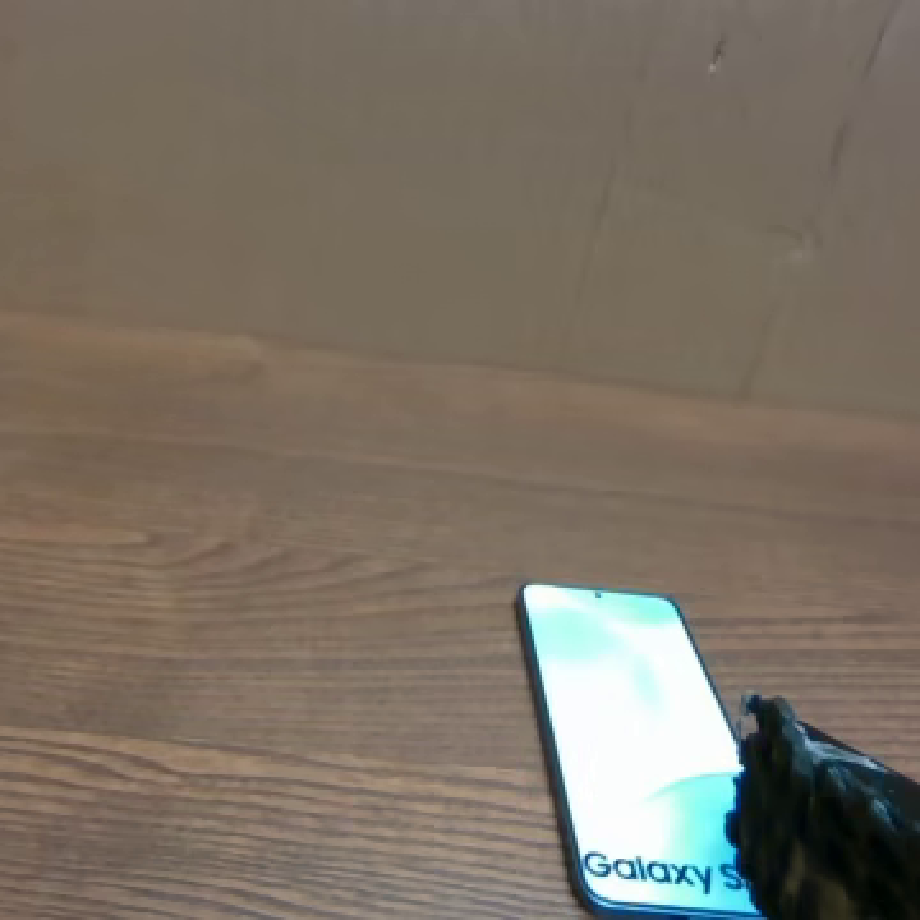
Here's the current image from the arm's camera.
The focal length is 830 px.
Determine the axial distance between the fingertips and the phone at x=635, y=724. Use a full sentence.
The axial distance from the jaws to the phone at x=635, y=724 is 17 cm.
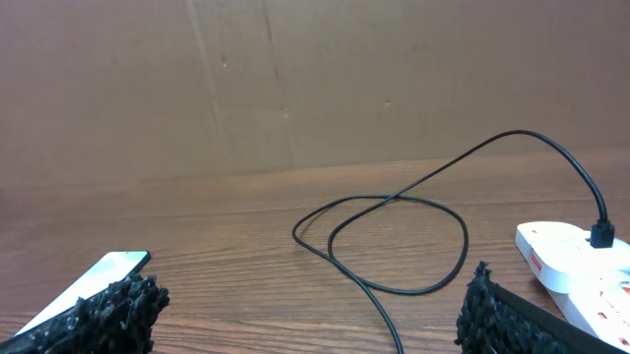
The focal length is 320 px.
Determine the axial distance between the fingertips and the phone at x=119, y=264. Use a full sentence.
The axial distance from the jaws to the phone at x=119, y=264 is 27 cm.
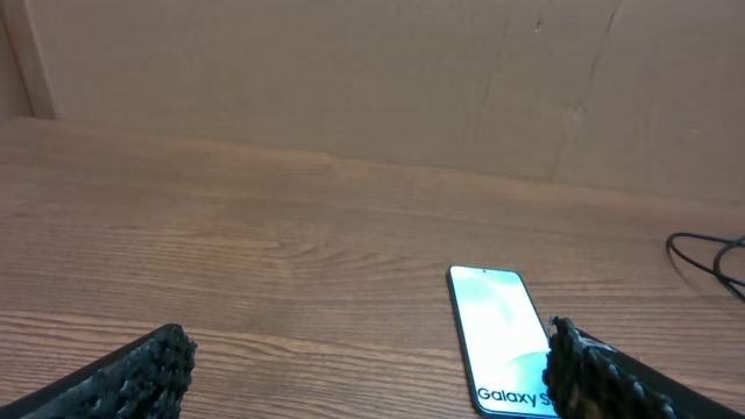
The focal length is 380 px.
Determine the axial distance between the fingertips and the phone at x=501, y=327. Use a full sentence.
The axial distance from the jaws to the phone at x=501, y=327 is 18 cm.
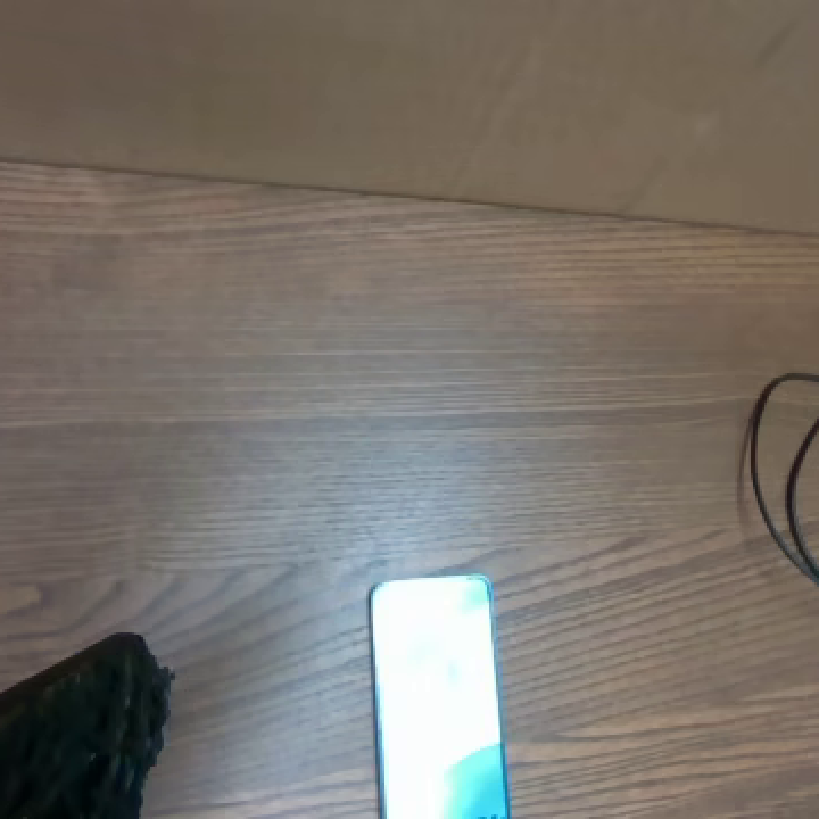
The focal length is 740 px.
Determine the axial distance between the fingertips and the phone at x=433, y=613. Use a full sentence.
The axial distance from the jaws to the phone at x=433, y=613 is 28 cm.
